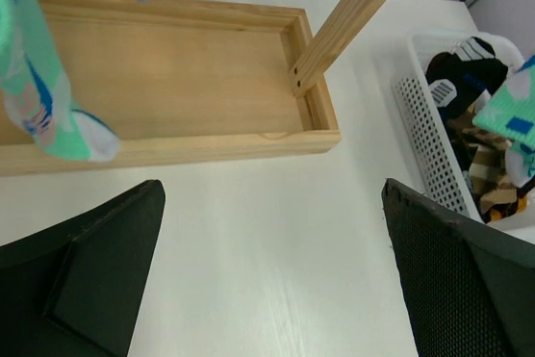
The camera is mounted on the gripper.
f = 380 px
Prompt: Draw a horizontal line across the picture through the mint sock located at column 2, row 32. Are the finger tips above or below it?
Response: In the picture, the finger tips are below the mint sock located at column 2, row 32.

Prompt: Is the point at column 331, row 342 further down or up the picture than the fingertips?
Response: In the picture, the point at column 331, row 342 appears further down.

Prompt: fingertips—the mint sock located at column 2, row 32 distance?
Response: That's about 13.8 centimetres.

